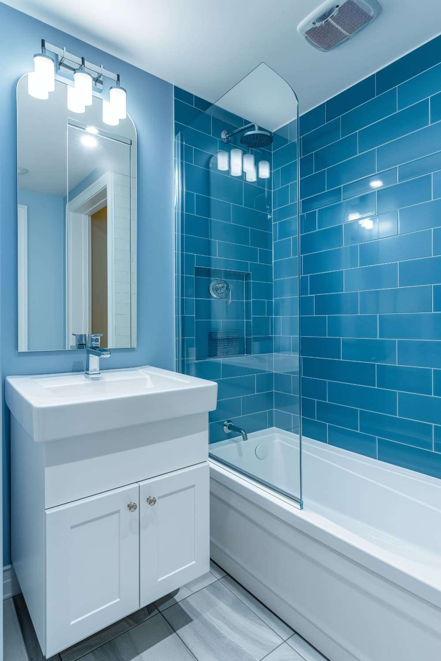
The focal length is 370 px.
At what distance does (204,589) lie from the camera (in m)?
1.69

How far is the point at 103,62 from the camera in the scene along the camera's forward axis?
6.12 ft

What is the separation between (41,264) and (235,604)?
172 centimetres

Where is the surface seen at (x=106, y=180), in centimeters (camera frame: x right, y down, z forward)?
(-57, -75, 186)

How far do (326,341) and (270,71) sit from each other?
1486mm

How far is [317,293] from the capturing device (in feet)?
7.90

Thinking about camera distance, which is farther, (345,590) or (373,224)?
(373,224)

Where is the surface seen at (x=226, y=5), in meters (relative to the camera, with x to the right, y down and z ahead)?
(0.03, -1.39, 1.59)

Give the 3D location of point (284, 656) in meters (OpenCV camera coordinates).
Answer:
(0.23, 1.18, 1.35)

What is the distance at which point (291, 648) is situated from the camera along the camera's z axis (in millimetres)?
1377

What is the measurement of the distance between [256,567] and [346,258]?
171cm

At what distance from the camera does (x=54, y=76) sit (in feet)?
5.44

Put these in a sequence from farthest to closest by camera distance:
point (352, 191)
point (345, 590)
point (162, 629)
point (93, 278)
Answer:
point (352, 191) > point (93, 278) > point (162, 629) > point (345, 590)

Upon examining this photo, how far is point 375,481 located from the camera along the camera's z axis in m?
2.01

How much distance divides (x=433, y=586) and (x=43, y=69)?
91.9 inches

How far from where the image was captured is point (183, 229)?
83.3 inches

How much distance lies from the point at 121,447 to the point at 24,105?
4.95ft

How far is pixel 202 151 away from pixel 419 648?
7.14 feet

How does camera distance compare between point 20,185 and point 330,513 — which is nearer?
point 20,185

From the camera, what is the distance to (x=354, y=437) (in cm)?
220

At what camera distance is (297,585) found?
1.42 m

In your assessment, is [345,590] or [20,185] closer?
[345,590]

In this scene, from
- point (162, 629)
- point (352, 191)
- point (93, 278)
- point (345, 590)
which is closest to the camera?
point (345, 590)
